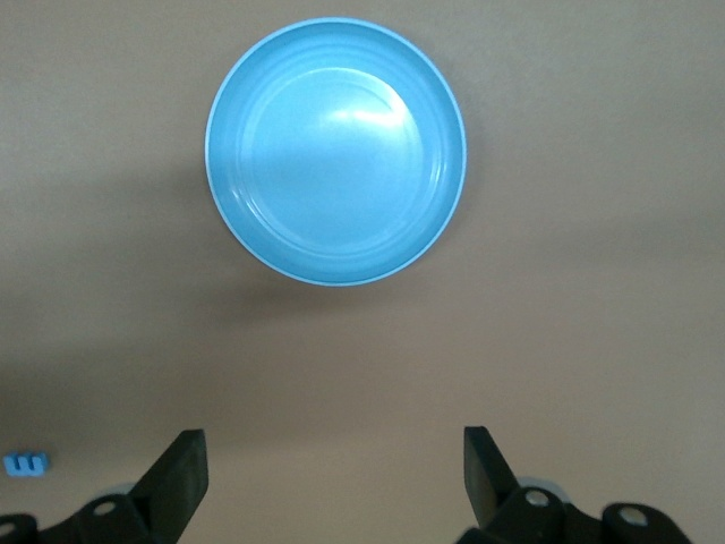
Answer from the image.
**Question:** how about the spot at pixel (269, 300), is it farther than 200 mm from the camera
A: No
B: Yes
**Answer:** B: Yes

**Question:** Which object lies further away from the lens, the spot at pixel (454, 491) or the spot at pixel (685, 50)?
A: the spot at pixel (454, 491)
B: the spot at pixel (685, 50)
**Answer:** A: the spot at pixel (454, 491)

**Question:** Given the spot at pixel (133, 83) and the spot at pixel (26, 389), return the one closer to the camera.
A: the spot at pixel (26, 389)
B: the spot at pixel (133, 83)
**Answer:** B: the spot at pixel (133, 83)

**Question:** What is the distance between the camera and the spot at pixel (381, 288)?
A: 205 mm
B: 392 mm
**Answer:** B: 392 mm

**Question:** How far off is the spot at pixel (187, 356) from whoever took this picture?
A: 411 mm
B: 703 mm
**Answer:** A: 411 mm

